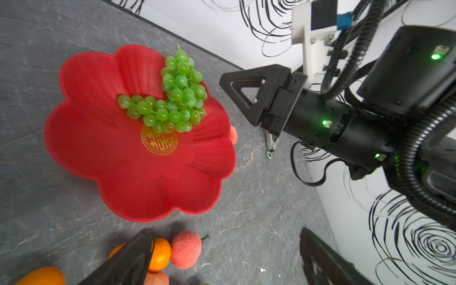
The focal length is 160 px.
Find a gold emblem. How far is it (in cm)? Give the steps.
Pixel: (160, 144)
Edges: (141, 138), (176, 145)
Size in pixels = √((176 − 141)² + (145 − 138)²) = 36 px
Real size ≈ 5.7 cm
Distance = focal length × real size ÷ size in pixels = 160 × 5.7 ÷ 36 = 25.3 cm
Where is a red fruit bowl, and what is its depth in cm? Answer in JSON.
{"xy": [155, 174], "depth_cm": 24.4}
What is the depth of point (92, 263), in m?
0.170
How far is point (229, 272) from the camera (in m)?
0.267
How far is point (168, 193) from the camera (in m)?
0.225
